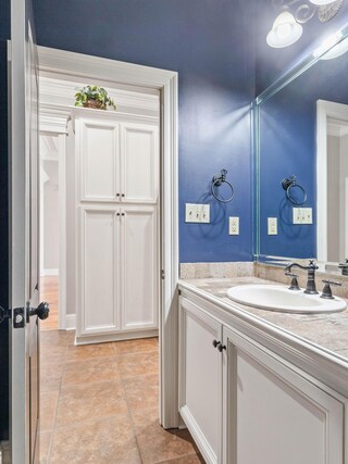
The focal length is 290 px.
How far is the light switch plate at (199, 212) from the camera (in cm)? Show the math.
Edges: (184, 213), (210, 213)
Actual size ~ 15.6 cm
Size in the image = 210 - 184 = 26 px
Distance = focal length * actual size / size in the image = 290 * 15.6 / 26 = 174.0 cm
